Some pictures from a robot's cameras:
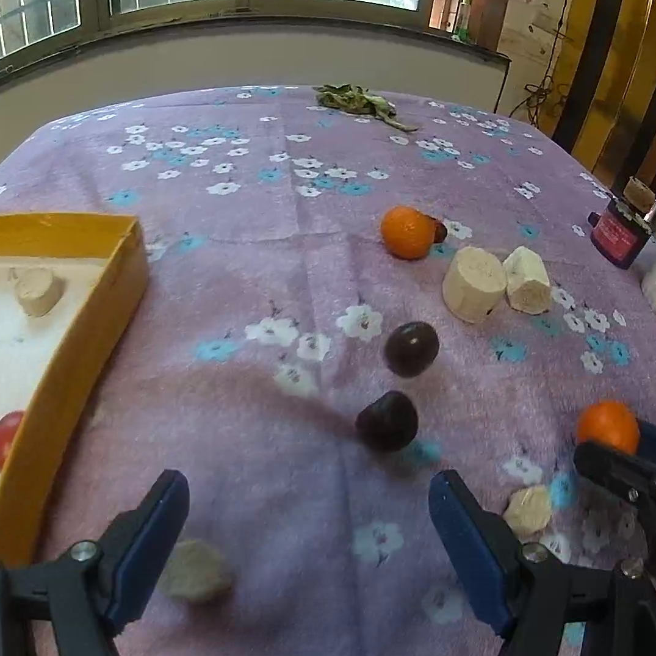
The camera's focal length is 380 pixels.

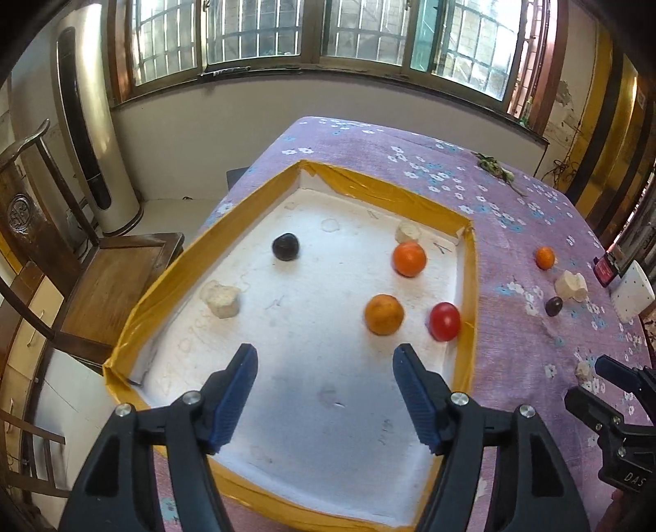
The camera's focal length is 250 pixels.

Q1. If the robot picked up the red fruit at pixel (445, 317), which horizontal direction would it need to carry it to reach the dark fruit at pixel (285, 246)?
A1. left

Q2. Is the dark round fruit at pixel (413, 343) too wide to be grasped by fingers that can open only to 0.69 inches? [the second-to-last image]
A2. yes

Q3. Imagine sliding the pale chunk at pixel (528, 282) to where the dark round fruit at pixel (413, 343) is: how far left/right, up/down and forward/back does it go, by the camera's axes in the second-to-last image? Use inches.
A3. left: 3.4, then down: 1.7, then back: 1.1

